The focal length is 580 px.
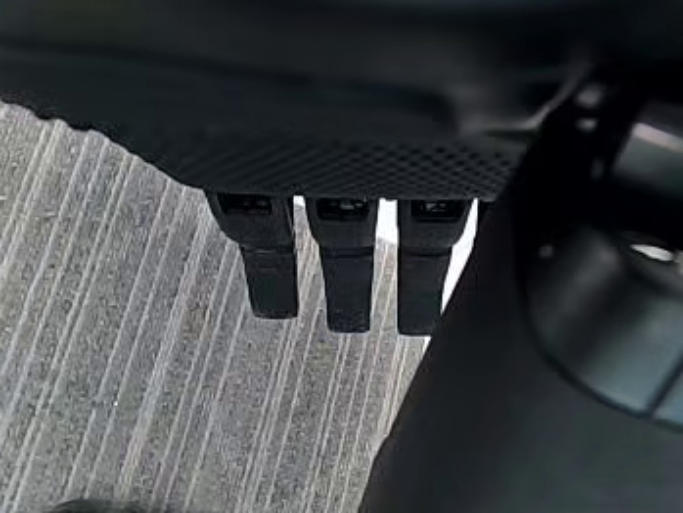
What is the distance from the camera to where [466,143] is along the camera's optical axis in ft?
0.233

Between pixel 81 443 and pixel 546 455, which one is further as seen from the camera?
pixel 81 443

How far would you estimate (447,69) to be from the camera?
0.051m

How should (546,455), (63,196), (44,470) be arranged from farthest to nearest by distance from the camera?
(63,196)
(44,470)
(546,455)

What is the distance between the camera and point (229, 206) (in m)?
0.130

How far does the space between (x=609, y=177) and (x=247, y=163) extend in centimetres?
5.3

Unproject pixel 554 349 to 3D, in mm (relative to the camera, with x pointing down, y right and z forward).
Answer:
(7, 17, 44)

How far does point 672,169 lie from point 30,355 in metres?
0.613

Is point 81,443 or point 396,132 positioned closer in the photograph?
point 396,132

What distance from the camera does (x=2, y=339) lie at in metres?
0.561

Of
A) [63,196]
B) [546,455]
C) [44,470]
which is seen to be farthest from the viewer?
[63,196]

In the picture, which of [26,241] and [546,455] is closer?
[546,455]

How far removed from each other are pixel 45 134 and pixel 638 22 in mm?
670

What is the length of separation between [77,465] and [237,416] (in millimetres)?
151

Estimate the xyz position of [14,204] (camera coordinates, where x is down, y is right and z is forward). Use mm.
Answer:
(-44, -306, 603)

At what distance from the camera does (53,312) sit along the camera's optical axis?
0.582 metres

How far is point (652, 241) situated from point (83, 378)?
60.0 centimetres

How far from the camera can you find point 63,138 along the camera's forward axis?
0.638 m

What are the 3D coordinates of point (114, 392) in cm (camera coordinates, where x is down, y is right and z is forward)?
(13.2, -21.8, 57.2)

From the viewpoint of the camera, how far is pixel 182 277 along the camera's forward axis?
2.058 ft

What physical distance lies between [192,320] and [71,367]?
0.391 ft

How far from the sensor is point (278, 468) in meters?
0.591

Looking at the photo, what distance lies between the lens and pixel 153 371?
1.930ft
